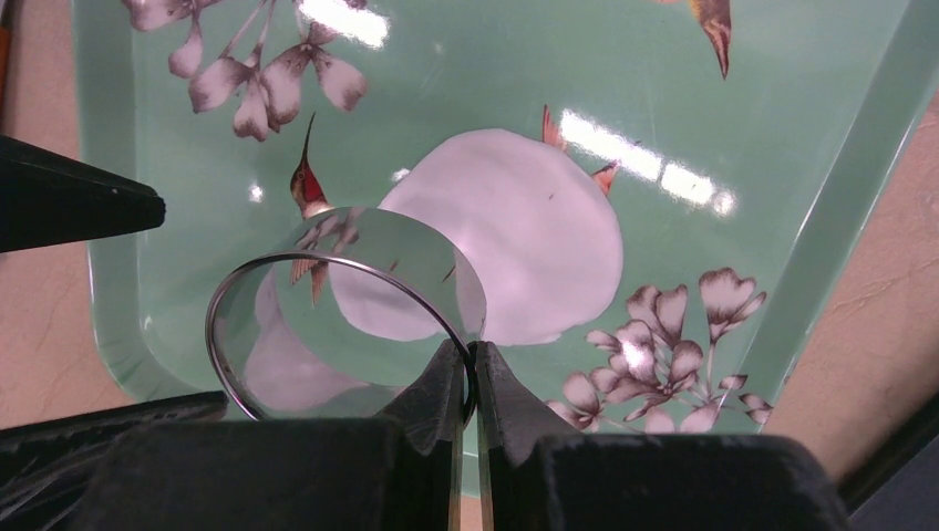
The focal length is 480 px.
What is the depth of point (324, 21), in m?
0.192
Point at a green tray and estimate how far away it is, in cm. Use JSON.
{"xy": [751, 126], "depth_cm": 19.0}
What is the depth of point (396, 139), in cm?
20.5
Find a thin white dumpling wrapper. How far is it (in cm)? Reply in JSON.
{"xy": [497, 188], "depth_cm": 20.1}
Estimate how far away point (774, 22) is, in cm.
17.8
